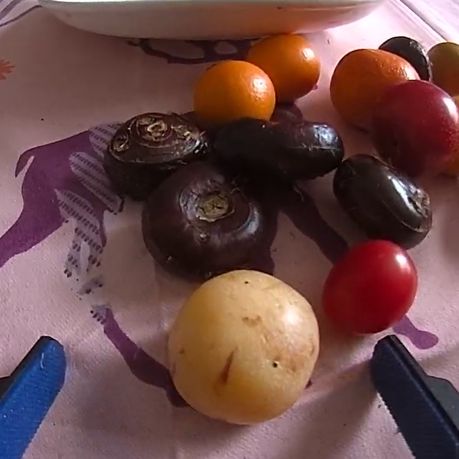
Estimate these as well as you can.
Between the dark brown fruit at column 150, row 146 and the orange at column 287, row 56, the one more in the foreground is the dark brown fruit.
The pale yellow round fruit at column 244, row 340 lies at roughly 3.4 in from the camera.
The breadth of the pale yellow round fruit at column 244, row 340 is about 1.5 in.
